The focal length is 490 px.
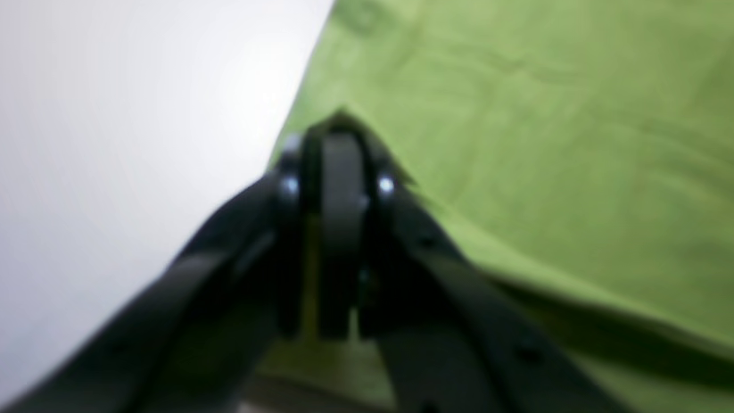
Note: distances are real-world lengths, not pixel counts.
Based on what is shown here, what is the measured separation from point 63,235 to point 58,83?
2.25 inches

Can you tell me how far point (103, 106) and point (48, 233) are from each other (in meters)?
0.05

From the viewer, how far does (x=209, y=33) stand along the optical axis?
18.2cm

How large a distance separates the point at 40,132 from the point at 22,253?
43mm

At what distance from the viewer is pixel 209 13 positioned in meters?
0.18

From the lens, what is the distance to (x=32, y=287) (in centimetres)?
14.7

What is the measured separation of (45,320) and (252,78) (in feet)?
0.36

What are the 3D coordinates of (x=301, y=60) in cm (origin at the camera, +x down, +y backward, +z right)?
(-5.7, -18.7, -2.6)

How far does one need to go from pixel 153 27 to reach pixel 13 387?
13.3 centimetres

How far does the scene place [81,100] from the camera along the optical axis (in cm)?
16.5

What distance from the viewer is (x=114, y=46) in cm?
17.3

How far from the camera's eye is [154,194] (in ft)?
0.53

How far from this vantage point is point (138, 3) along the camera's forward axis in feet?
0.59

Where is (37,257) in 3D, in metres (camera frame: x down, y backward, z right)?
(0.017, -0.150, -0.108)

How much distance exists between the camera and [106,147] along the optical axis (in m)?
0.16

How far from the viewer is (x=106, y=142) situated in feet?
0.54

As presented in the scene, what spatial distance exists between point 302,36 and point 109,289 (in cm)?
11.8

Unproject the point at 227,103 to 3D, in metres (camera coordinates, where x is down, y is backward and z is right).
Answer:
(-0.038, -0.175, -0.052)
